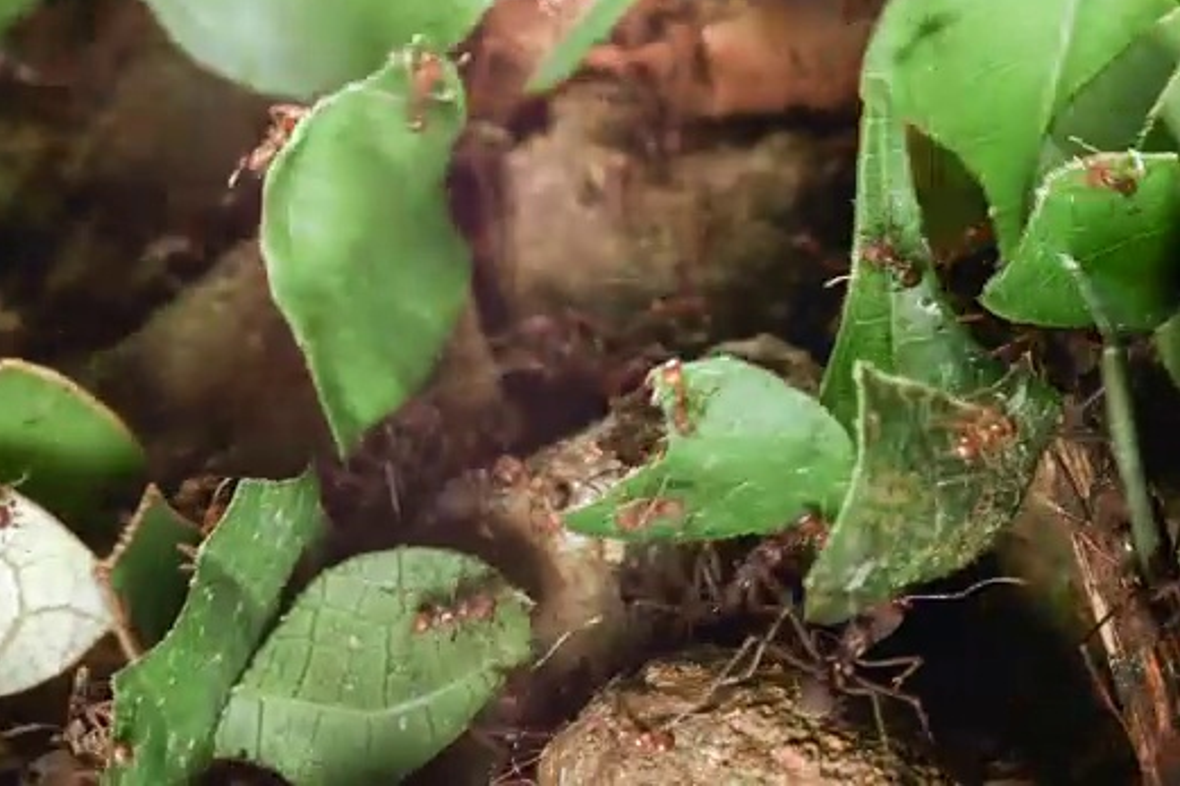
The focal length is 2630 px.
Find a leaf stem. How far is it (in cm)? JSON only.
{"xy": [1122, 429], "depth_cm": 13.4}
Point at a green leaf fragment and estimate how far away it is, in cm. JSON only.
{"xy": [370, 241], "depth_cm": 13.9}
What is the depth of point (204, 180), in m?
0.159
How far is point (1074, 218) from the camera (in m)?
0.131
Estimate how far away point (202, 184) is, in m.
0.159
